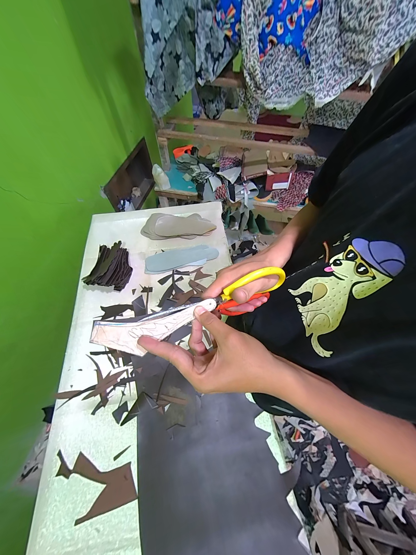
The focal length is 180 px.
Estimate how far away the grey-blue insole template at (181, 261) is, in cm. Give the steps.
Edge pixels: (145, 265), (218, 250)
True size: about 30.7 cm
Size in pixels = sqrt((218 - 145)^2 + (265 - 250)^2) = 75 px
Distance = focal length * true size / size in pixels = 180 * 30.7 / 75 = 73.7 cm
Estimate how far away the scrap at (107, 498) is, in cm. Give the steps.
Edge pixels: (55, 476), (133, 476)
True size: about 18.7 cm
Size in pixels = 133 - 55 = 78 px
Distance = focal length * true size / size in pixels = 180 * 18.7 / 78 = 43.2 cm
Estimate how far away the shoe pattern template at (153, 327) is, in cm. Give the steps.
Edge pixels: (91, 331), (216, 307)
True size: about 16.2 cm
Size in pixels = sqrt((216 - 91)^2 + (331 - 307)^2) = 127 px
Distance = focal length * true size / size in pixels = 180 * 16.2 / 127 = 23.0 cm
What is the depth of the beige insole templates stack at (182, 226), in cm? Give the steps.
Edge pixels: (143, 226), (216, 226)
True size: about 32.7 cm
Size in pixels = 216 - 143 = 73 px
Distance = focal length * true size / size in pixels = 180 * 32.7 / 73 = 80.6 cm
